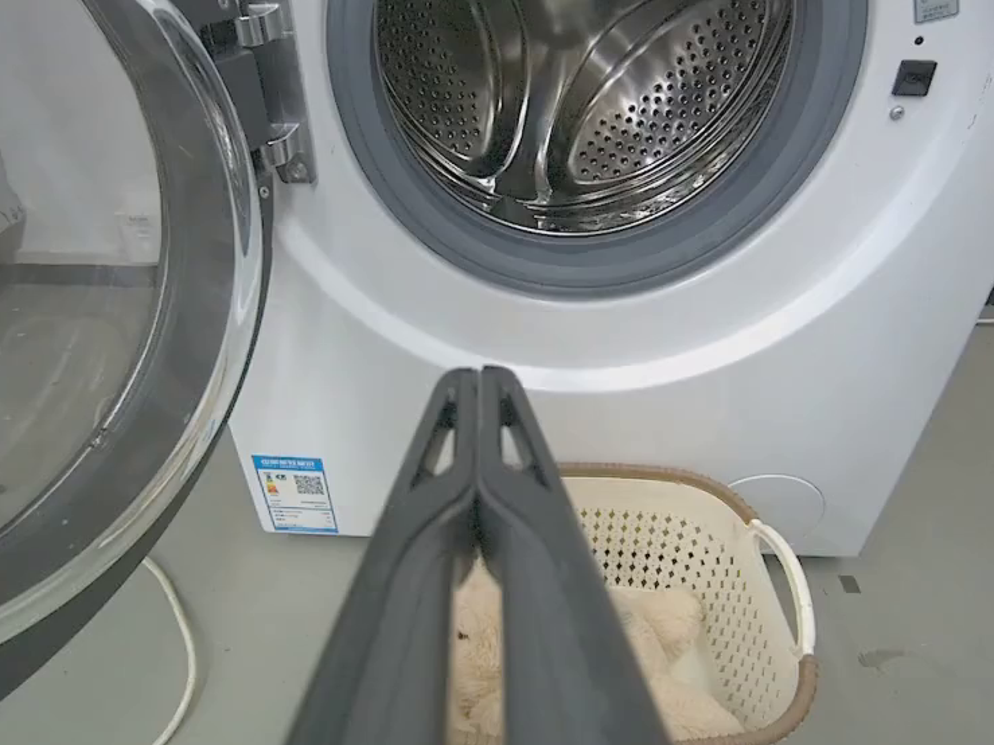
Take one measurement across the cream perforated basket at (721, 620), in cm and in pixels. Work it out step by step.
True size ≈ 23.1 cm
Edge pixels: (658, 468), (773, 744)
Apparent size = √((773 - 658)² + (744 - 468)²) = 299 px
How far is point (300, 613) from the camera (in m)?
0.645
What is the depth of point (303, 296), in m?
0.514
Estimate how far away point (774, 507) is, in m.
0.617
